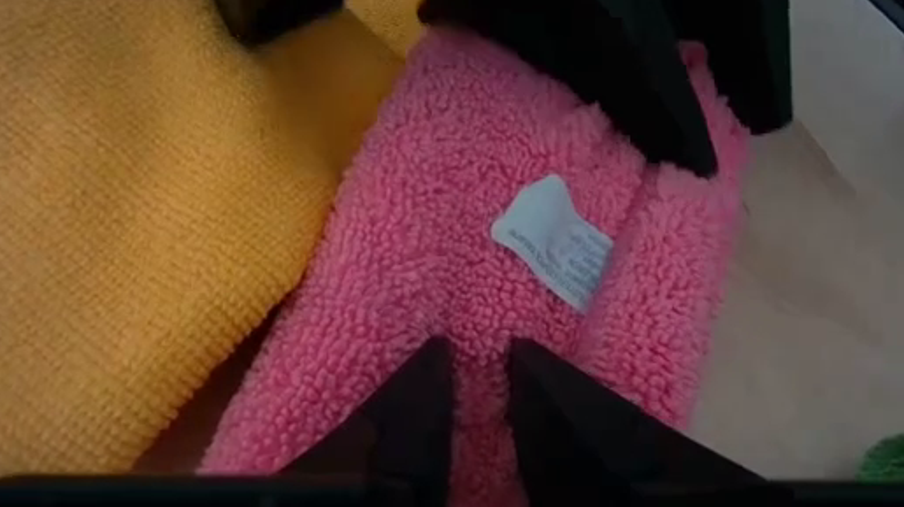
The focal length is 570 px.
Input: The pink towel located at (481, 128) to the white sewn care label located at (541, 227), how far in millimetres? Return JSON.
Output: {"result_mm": 26}
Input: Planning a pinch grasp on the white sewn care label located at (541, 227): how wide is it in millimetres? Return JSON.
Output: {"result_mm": 24}
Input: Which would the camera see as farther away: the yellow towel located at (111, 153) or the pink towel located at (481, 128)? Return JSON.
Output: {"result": "pink towel"}
